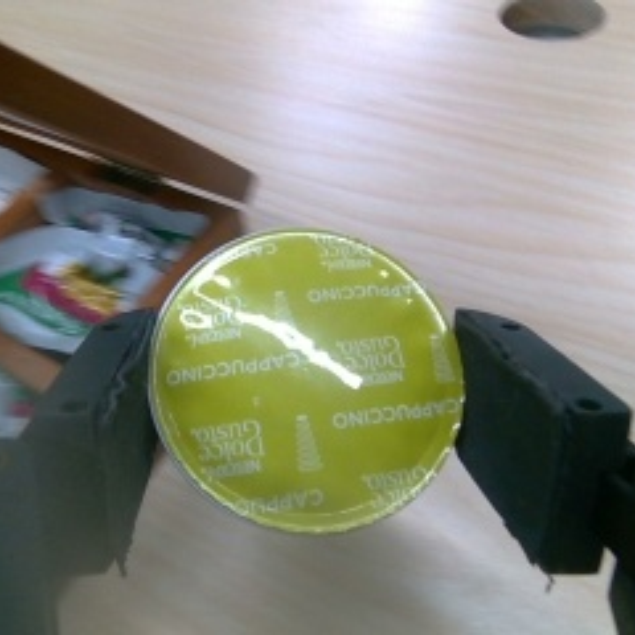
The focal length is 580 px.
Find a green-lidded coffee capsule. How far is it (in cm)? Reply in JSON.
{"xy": [308, 377], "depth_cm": 8.3}
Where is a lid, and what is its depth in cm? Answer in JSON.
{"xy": [67, 109], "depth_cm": 11.2}
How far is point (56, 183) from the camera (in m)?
0.18
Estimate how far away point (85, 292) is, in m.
0.16
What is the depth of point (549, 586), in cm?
13.9
